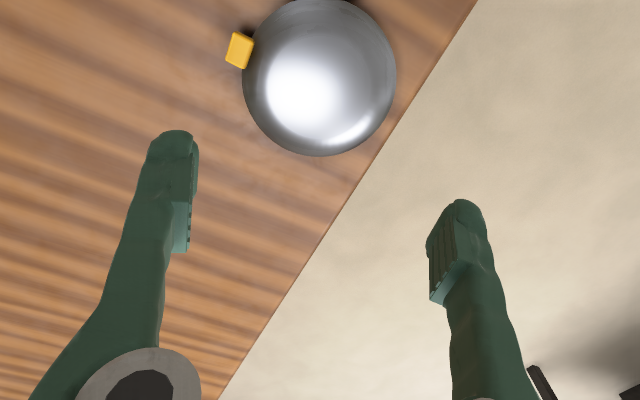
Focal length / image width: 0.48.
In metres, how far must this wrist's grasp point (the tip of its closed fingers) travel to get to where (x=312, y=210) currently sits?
0.286

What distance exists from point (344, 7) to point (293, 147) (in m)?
0.142

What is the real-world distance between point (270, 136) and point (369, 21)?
148mm

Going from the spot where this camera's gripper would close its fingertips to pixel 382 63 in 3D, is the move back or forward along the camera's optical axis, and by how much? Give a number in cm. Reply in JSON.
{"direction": "forward", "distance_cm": 16.9}

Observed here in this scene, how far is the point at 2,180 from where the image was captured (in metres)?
0.390

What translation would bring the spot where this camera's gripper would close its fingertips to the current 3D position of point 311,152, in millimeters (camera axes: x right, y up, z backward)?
(-11, 51, -222)

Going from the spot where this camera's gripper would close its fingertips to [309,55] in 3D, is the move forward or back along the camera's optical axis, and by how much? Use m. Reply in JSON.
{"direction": "forward", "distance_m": 0.161}

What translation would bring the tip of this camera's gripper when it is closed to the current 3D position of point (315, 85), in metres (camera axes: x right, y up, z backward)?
(-0.005, 0.109, -0.176)

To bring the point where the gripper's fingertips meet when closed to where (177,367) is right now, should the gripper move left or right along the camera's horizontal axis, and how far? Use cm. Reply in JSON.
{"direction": "left", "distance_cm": 2.5}

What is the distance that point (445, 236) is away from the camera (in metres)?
0.126

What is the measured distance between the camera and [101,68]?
0.320 m

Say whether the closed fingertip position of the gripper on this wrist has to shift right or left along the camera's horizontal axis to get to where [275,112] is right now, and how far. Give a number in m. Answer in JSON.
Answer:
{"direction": "left", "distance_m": 0.046}

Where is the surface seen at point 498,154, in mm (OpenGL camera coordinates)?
(688, 175, -1232)

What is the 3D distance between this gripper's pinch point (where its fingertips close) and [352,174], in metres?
0.260

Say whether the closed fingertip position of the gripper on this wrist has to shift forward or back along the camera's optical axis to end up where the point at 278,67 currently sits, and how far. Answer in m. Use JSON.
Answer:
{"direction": "forward", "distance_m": 0.166}

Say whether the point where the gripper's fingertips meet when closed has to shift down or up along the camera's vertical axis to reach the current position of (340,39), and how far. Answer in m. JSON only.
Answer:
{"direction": "up", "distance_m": 0.143}

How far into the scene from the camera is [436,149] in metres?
1.217

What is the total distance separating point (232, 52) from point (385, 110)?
0.522 ft

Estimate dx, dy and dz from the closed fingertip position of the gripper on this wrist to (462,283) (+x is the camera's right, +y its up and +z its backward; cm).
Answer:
(4.5, -2.9, 3.2)

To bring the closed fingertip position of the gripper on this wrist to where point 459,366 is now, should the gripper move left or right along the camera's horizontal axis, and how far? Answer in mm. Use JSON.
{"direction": "right", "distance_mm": 36}
